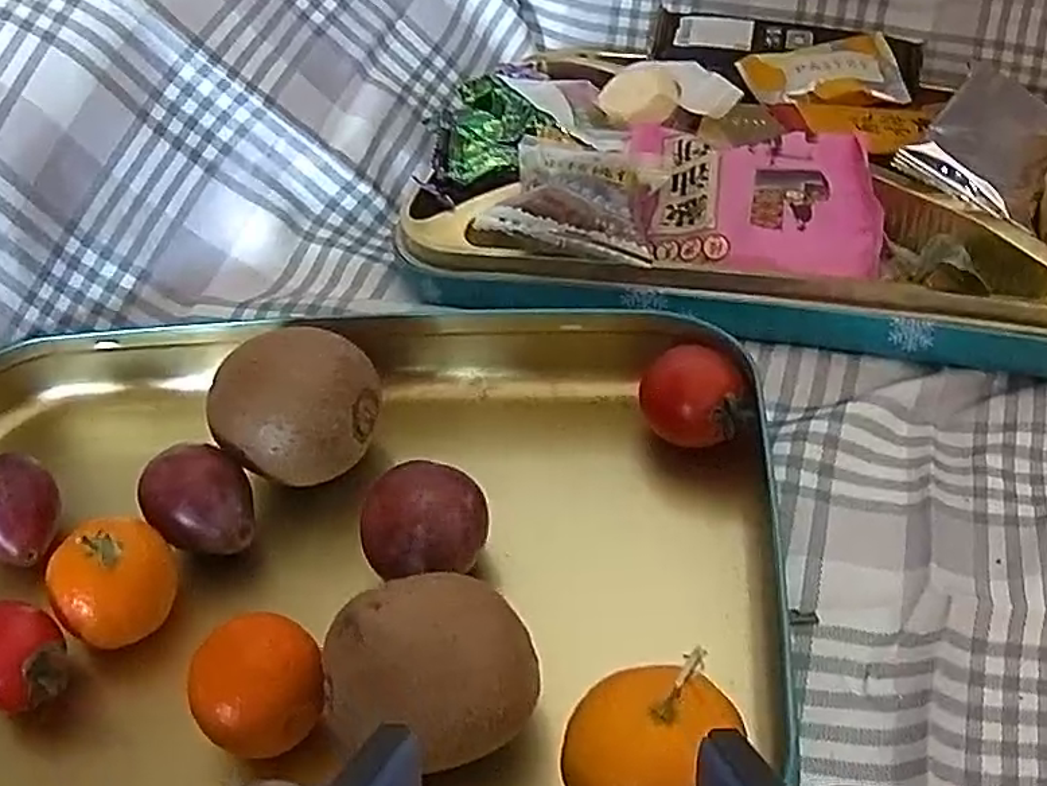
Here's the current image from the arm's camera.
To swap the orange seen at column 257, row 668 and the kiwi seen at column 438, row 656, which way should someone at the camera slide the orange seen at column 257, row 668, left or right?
right

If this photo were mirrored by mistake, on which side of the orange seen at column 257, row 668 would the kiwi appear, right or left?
left

